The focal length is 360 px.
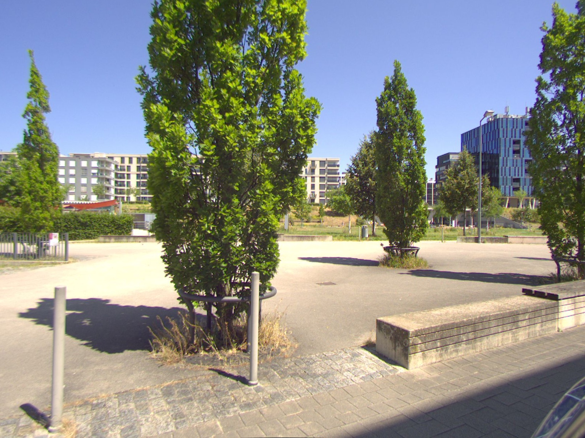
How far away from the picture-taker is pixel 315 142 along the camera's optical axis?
4.29 meters

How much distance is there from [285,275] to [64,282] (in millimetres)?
5550

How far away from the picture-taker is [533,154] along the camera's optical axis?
9391 mm

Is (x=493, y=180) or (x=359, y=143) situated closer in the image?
(x=359, y=143)

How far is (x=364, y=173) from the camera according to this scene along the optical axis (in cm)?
2764

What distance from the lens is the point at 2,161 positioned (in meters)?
27.5

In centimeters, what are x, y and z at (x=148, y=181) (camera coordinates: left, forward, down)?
(153, 383, -38)

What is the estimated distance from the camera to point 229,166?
4416 mm

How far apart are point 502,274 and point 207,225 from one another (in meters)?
9.48

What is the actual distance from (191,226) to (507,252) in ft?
52.7

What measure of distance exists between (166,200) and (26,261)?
36.0 ft

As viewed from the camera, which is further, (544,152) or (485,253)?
(485,253)

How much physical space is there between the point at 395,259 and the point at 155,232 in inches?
382

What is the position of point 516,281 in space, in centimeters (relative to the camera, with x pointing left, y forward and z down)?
(-556, 917, 149)

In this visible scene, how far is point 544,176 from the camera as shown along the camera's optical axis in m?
9.32

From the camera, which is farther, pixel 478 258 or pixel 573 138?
pixel 478 258

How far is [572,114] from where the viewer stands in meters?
8.76

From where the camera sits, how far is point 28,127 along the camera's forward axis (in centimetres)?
1273

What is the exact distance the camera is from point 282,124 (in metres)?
4.00

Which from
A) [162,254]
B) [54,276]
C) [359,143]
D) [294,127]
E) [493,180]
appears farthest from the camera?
[493,180]

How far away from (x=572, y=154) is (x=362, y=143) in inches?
836

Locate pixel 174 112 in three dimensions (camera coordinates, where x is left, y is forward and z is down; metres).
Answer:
(1.18, 3.59, -1.02)

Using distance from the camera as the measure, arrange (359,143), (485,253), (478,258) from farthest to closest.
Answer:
(359,143) → (485,253) → (478,258)
